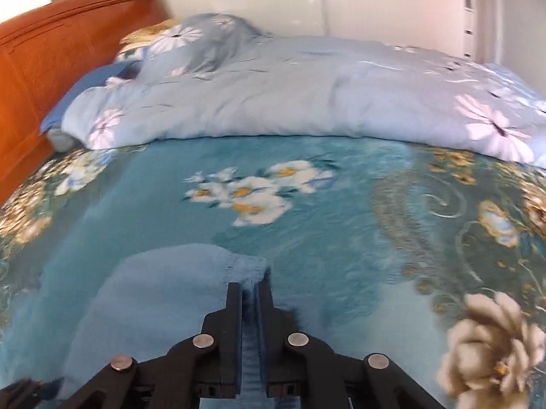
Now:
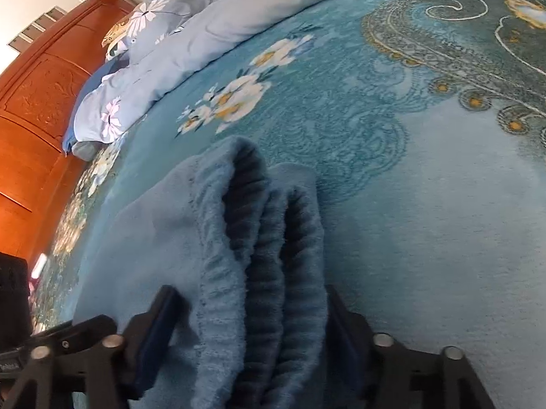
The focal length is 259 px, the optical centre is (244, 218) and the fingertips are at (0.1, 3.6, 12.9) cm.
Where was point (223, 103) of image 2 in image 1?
[241, 195]
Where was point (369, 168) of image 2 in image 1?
[354, 311]
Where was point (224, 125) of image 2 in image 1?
[242, 222]
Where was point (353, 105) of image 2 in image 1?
[352, 263]
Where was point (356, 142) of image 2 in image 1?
[349, 290]
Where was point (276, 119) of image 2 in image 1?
[293, 244]
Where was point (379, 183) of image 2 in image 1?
[357, 322]
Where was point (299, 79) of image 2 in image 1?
[317, 216]
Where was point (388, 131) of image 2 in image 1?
[371, 292]
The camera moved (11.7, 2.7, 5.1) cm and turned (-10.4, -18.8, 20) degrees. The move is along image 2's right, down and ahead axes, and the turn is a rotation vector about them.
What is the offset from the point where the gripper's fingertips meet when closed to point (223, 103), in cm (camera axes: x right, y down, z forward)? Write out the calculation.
Same point in image 1: (241, 195)
Lens distortion: small
With the camera's turn undone = (241, 195) rotated by (10.4, 18.8, -20) degrees = (311, 132)
Disparity in x = 311 − 223 = 88 px
Pixels from centre = 311 − 244 = 67 px
Depth = (focal length × move right − pixels from centre × move ahead) / disparity = (259 × 11.7 − 67 × 5.1) / 88 = (3030.3 − 341.7) / 88 = 2688.6 / 88 = 30.6 cm
Right of the camera ≈ -2.7 cm
Down from the camera ≈ -14.7 cm
From the fingertips = (right, down, depth) − fingertips = (-2.7, -14.7, 30.6) − (0.1, 3.6, 12.9) = (-2.8, -18.3, 17.7) cm
Between the fingers? no
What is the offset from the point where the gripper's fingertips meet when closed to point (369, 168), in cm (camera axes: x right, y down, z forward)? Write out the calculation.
Same point in image 1: (354, 311)
Lens distortion: too large to triangulate
Estimated depth ≈ 12.7 cm
Right of the camera ≈ 6.8 cm
Down from the camera ≈ -2.7 cm
From the fingertips = (right, down, depth) − fingertips = (6.8, -2.7, 12.7) − (0.1, 3.6, 12.9) = (6.7, -6.3, -0.2) cm
Between the fingers? no
